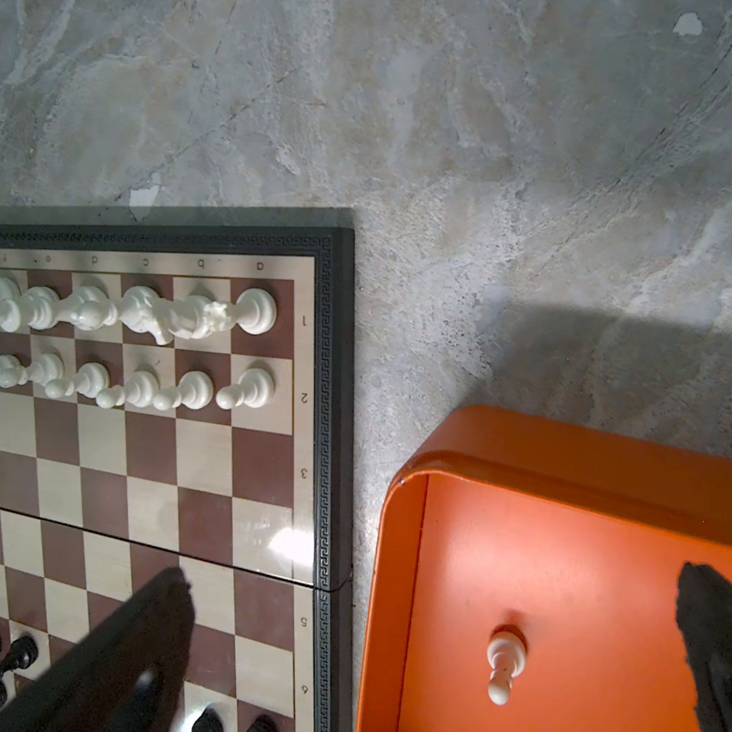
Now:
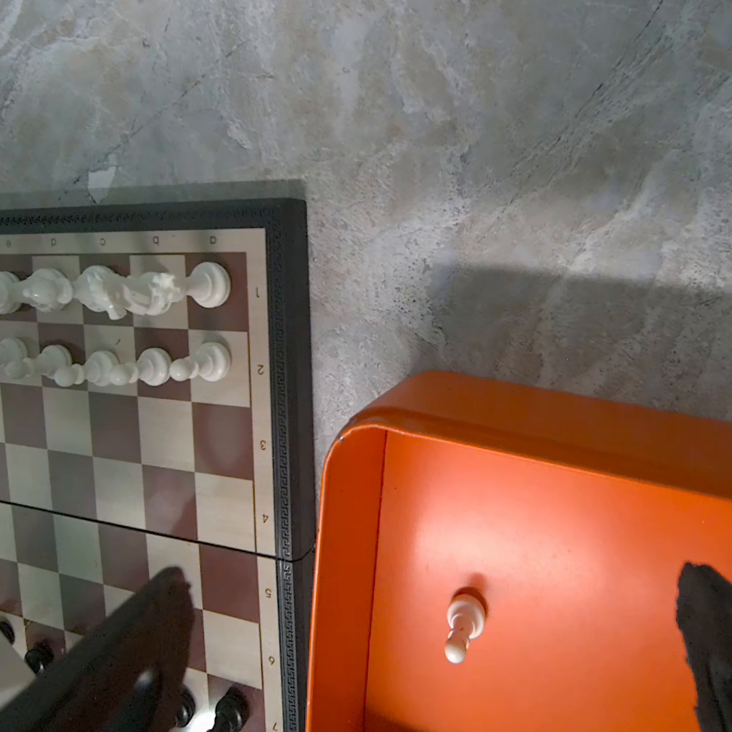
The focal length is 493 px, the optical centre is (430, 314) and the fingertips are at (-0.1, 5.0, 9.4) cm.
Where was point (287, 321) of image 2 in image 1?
[333, 351]
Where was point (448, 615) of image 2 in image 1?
[488, 654]
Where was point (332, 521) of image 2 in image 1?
[385, 563]
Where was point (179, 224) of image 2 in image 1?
[225, 248]
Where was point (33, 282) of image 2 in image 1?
[75, 301]
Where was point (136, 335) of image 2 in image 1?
[177, 357]
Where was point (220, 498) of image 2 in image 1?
[257, 524]
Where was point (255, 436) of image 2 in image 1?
[297, 464]
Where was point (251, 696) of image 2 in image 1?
[282, 724]
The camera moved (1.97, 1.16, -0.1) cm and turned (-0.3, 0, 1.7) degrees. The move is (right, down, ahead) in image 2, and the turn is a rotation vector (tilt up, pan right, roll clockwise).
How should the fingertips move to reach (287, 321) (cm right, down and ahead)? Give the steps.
Match in image 1: (333, 351)
Lens distortion: small
Without the rotation = (333, 351) rotated by (0.3, 0, -1.7) degrees = (334, 351)
Parallax in x = 334 - 287 = 47 px
Pixels from centre = 334 - 430 = -96 px
Depth = (focal length * move right - pixels from centre * move ahead) / parallax = (493 * 1.97 - (-96) * (-0.1)) / 47 = (971.21 - 9.6) / 47 = 961.61 / 47 = 20.5 cm
Right of the camera = (x - centre x) * depth / focal length = (287 - 430) * 20.5 / 493 = -5.9 cm
Down from the camera = (y - centre y) * depth / focal length = (321 - 314) * 20.5 / 493 = 0.3 cm
From the fingertips = (right, down, depth) - fingertips = (-5.9, 0.3, 20.5) - (-0.1, 5.0, 9.4) = (-5.8, -4.7, 11.1) cm
Is that point where the fingertips would close? no
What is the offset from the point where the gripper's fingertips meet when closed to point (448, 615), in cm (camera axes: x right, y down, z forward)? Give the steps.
Match in image 1: (488, 654)
Lens distortion: small
Without the rotation = (488, 654) rotated by (0.3, 0, -1.7) degrees = (498, 648)
Parallax in x = 498 - 448 = 50 px
Pixels from centre = 498 - 430 = 68 px
Depth = (focal length * move right - pixels from centre * move ahead) / parallax = (493 * 1.97 - 68 * (-0.1)) / 50 = (971.21 - (-6.8)) / 50 = 978.01 / 50 = 19.6 cm
Right of the camera ~ 0.7 cm
Down from the camera ~ 11.3 cm
From the fingertips = (right, down, depth) - fingertips = (0.7, 11.3, 19.6) - (-0.1, 5.0, 9.4) = (0.8, 6.3, 10.2) cm
Is that point where the fingertips would close? no
